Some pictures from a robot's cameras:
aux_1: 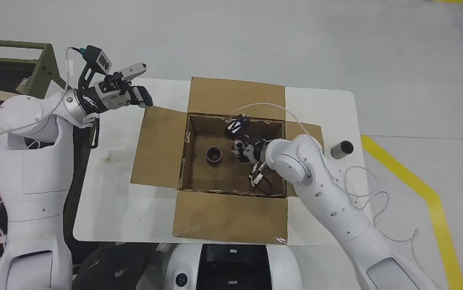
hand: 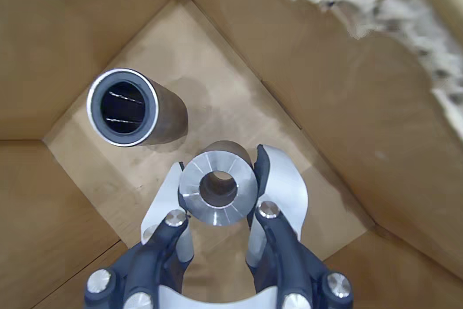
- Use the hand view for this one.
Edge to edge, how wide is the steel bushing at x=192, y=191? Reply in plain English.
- It's about 3.6 centimetres across.
